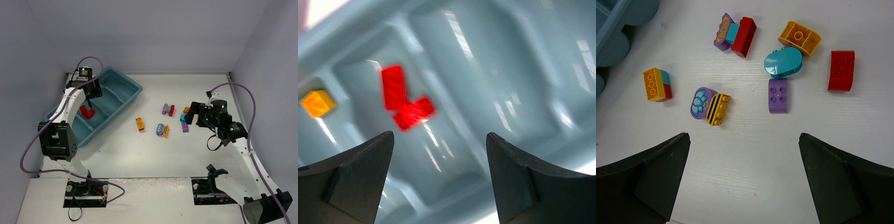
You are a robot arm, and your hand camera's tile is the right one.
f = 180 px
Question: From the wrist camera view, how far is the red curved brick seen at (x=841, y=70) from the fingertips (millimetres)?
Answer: 203 millimetres

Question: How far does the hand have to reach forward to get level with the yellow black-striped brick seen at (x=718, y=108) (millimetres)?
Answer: 142 millimetres

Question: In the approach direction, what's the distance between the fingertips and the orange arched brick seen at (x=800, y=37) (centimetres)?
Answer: 20.3 centimetres

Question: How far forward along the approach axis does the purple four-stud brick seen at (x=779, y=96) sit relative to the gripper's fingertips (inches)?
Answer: 5.6 inches

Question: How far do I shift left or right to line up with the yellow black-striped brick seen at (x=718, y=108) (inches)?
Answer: left 1.8 inches

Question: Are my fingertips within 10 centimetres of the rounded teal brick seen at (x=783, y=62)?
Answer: no

